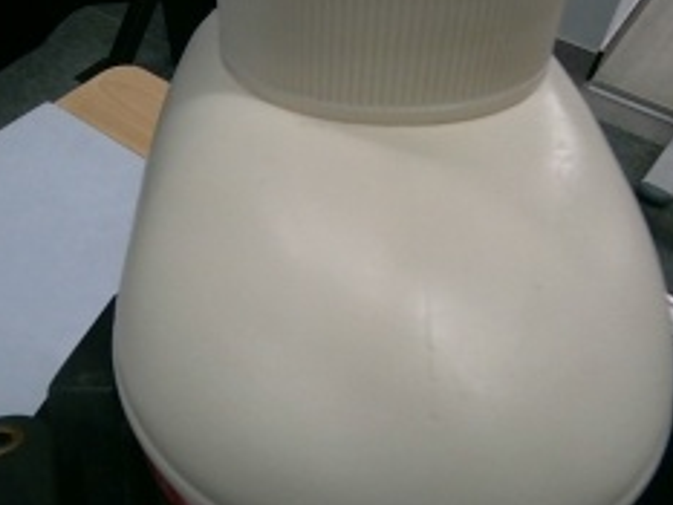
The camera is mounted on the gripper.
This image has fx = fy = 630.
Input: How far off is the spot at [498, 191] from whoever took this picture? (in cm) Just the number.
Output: 6.7
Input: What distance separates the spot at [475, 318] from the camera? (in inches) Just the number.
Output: 2.4
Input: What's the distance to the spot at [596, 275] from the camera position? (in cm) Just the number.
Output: 6.7
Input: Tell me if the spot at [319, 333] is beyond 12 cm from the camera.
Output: no
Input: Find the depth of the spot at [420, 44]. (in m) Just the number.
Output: 0.064
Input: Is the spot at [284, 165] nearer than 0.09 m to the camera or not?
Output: yes
